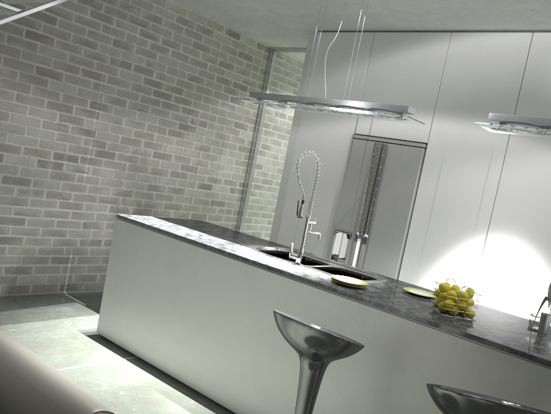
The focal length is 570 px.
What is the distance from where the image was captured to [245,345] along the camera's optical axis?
3.52 m

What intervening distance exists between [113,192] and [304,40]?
2627 millimetres

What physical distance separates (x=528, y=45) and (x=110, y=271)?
3695mm

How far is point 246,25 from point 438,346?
4427 millimetres

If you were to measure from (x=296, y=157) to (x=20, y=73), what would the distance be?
2597mm

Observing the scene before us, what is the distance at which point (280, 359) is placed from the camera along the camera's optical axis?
10.9 ft

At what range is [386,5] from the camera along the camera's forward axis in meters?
4.54

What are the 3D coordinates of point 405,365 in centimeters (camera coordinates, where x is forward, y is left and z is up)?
(283, -65, -80)

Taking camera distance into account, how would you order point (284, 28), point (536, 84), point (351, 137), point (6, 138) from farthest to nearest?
1. point (284, 28)
2. point (351, 137)
3. point (6, 138)
4. point (536, 84)

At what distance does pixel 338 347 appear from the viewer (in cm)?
247

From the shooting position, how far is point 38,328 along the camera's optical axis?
14.5 ft

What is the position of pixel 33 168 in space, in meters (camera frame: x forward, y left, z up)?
(5.04, 2.12, 0.34)

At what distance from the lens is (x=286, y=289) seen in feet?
11.0

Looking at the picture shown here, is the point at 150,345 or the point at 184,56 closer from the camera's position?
the point at 150,345

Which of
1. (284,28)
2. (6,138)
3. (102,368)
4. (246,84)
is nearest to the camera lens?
(102,368)

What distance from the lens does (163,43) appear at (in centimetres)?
581

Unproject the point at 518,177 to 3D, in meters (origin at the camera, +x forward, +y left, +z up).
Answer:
(4.38, -1.89, 0.23)

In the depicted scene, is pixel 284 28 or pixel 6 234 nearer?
pixel 6 234

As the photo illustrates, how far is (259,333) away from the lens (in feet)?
11.3

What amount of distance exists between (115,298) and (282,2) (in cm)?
289

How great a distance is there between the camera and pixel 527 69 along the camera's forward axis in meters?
4.40

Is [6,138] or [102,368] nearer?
[102,368]

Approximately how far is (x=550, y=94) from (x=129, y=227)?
3340mm
